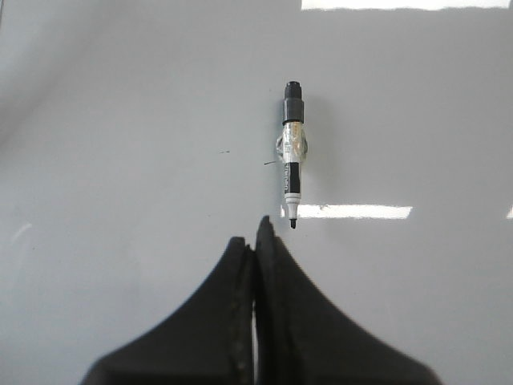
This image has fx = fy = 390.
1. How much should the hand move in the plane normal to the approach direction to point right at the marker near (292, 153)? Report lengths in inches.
Right 1.4 inches, down 1.3 inches
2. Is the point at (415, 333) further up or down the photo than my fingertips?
Down
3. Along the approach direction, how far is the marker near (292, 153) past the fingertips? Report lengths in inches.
9.3 inches
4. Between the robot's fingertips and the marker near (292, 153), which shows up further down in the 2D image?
The robot's fingertips
